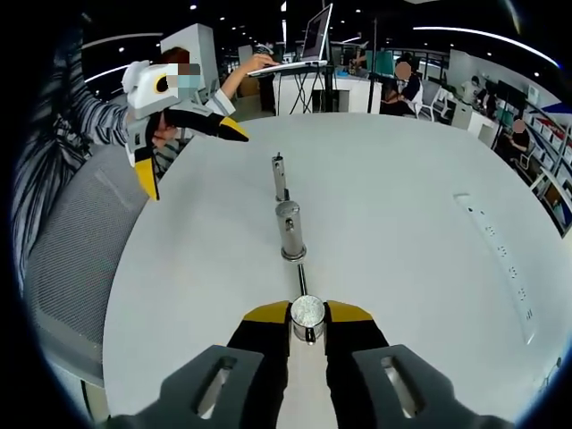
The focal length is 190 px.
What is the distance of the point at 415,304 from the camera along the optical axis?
146 millimetres

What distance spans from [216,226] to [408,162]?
36.3 centimetres

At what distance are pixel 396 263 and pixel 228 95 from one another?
2.095ft

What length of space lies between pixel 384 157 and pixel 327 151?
115mm

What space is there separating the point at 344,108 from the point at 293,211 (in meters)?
2.07

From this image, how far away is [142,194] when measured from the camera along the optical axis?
287mm

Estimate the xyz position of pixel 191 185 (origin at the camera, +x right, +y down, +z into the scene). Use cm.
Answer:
(-19.3, -6.0, 30.2)

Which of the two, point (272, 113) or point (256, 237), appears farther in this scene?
point (272, 113)

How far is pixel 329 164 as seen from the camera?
0.32m

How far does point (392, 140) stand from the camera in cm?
39.0

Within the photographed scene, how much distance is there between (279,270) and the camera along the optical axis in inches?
7.31

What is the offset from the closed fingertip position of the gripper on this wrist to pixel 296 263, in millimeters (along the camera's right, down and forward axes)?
(-6, -16, 64)

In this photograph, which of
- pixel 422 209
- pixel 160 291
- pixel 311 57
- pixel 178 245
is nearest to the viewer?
pixel 160 291

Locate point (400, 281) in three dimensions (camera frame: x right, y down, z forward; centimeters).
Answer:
(10.5, 6.4, 16.6)

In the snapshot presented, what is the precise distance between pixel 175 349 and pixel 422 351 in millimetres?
234

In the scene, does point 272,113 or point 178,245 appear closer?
point 178,245

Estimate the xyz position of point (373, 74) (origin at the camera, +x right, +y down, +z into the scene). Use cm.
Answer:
(69.1, -132.5, 126.1)

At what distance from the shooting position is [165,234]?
22.4 centimetres

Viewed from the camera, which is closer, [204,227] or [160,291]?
[160,291]

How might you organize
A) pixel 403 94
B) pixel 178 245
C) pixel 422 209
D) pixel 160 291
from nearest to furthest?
pixel 160 291
pixel 178 245
pixel 422 209
pixel 403 94

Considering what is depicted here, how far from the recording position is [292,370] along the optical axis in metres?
0.12

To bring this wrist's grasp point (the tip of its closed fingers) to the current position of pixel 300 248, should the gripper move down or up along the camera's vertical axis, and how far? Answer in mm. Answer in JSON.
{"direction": "up", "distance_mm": 33}

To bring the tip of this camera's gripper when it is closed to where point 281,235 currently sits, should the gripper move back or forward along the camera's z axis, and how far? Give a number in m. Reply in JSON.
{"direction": "forward", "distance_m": 0.045}

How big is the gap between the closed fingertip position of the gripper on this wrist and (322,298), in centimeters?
4.3

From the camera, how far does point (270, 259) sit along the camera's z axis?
195 mm

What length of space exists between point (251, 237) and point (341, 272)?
10.9 cm

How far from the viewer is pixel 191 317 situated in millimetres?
148
